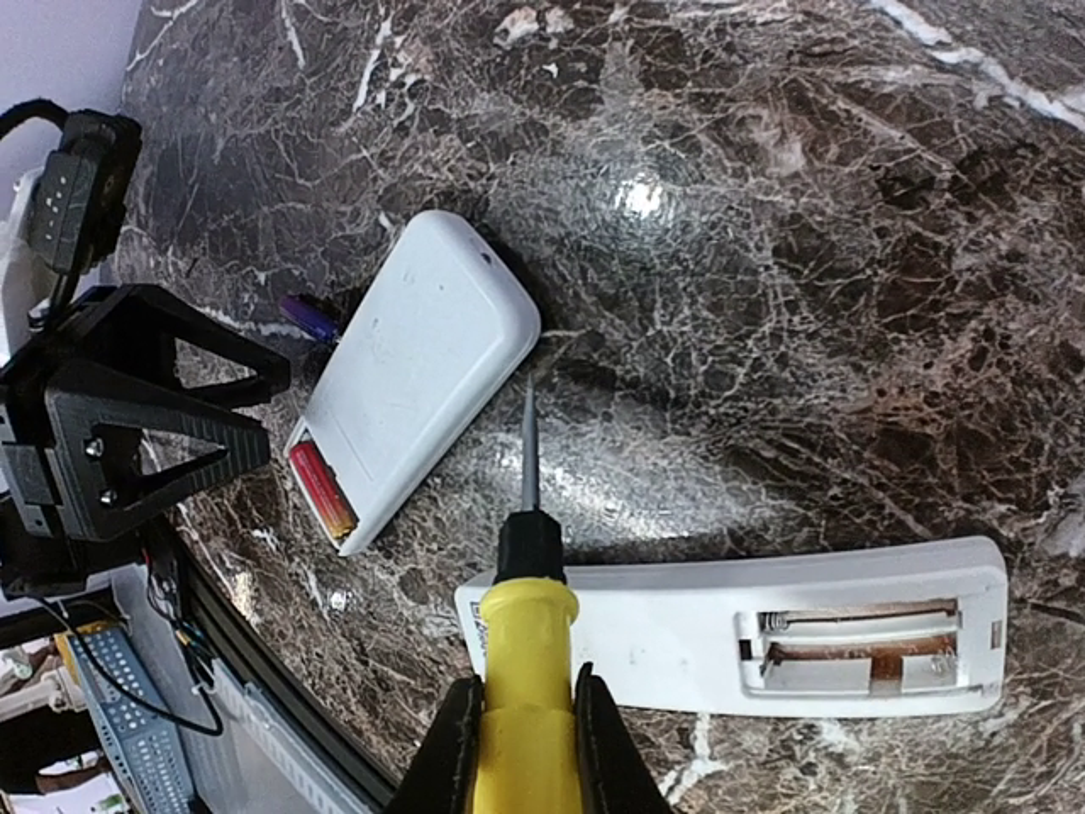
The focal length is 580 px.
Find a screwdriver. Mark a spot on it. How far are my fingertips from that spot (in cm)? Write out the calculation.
Where the fingertips would meet: pixel (528, 702), depth: about 9.4 cm
Screwdriver: pixel (526, 775), depth: about 6.5 cm
Ahead = object depth - fingertip depth = 6.5 - 9.4 = -2.9 cm
Right of the fingertips: about 0.0 cm
Down from the fingertips: about -0.4 cm
Distance = sqrt(ahead^2 + right^2 + down^2) = sqrt((-2.9)^2 + 0.0^2 + (-0.4)^2) = 2.9 cm
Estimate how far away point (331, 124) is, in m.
0.209
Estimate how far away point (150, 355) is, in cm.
21.5
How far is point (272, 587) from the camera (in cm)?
29.2
